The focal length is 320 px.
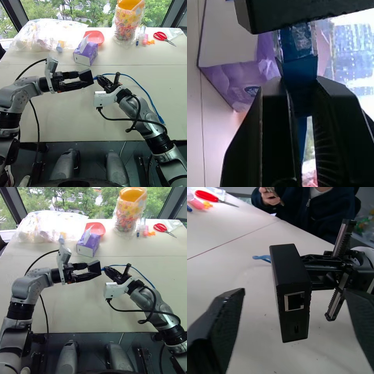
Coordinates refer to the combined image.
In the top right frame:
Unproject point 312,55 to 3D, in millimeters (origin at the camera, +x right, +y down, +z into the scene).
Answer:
(9, -10, 89)

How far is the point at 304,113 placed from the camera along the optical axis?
0.315ft

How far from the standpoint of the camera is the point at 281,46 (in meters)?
0.085

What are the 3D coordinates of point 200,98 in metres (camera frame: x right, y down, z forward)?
(-0.077, 0.005, 0.300)

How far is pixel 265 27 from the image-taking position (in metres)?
0.075

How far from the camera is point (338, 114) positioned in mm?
75

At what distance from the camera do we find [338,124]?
0.072m

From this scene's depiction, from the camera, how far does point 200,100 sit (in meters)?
0.300

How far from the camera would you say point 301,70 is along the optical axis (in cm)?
9.0

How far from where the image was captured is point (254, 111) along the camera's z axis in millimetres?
78

